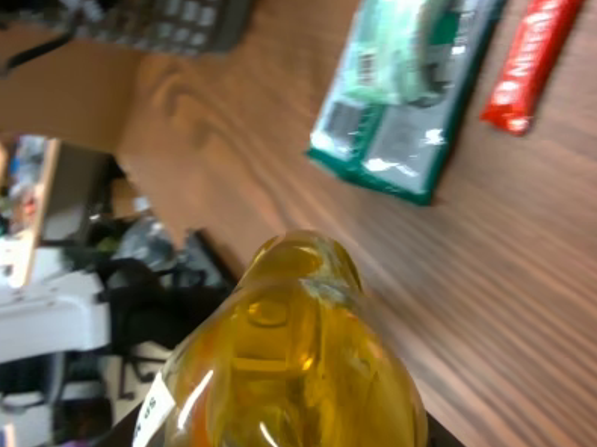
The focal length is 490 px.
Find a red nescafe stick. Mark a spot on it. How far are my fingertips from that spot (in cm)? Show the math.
Where the fingertips would meet: at (279, 421), depth: about 9.5 cm
Red nescafe stick: at (519, 104), depth: about 31.5 cm
Ahead = object depth - fingertip depth = 31.5 - 9.5 = 22.0 cm
Right of the fingertips: about 15.4 cm
Down from the fingertips: about -12.4 cm
Distance = sqrt(ahead^2 + right^2 + down^2) = sqrt(22.0^2 + 15.4^2 + (-12.4)^2) = 29.6 cm
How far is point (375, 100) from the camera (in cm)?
39.5
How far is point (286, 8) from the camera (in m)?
0.543
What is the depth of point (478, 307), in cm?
33.9
